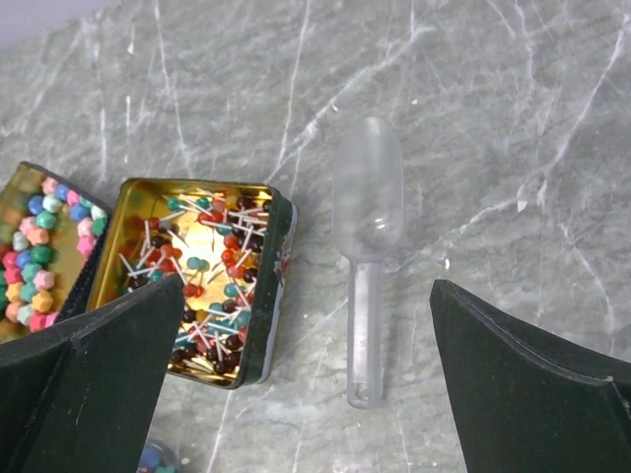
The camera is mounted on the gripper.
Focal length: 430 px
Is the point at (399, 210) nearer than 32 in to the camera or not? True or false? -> True
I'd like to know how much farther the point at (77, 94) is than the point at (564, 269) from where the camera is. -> Approx. 9.6 in
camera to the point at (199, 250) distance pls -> Approx. 16.8 in
